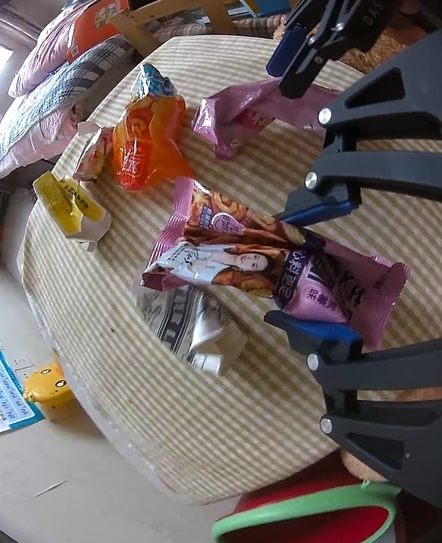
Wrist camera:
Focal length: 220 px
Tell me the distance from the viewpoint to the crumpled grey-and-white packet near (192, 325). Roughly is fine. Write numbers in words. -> fourteen centimetres
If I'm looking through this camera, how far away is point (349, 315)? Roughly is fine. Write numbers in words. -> nine centimetres
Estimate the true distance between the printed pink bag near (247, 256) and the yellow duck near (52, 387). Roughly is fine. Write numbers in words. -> sixty-six centimetres
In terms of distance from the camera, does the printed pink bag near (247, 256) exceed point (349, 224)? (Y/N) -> N
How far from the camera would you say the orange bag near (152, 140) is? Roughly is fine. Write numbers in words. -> seventeen centimetres
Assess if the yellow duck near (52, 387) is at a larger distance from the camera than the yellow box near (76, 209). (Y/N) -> Y
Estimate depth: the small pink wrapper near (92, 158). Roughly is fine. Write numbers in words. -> twenty centimetres
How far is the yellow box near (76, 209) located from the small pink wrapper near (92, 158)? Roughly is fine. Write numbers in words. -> seven centimetres
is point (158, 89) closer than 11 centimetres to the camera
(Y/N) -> N
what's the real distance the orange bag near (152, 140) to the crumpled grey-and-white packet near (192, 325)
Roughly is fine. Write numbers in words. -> sixteen centimetres
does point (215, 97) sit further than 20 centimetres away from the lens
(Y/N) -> N
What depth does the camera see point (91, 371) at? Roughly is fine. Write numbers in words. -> twenty-two centimetres
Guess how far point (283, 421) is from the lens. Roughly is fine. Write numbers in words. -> fifteen centimetres
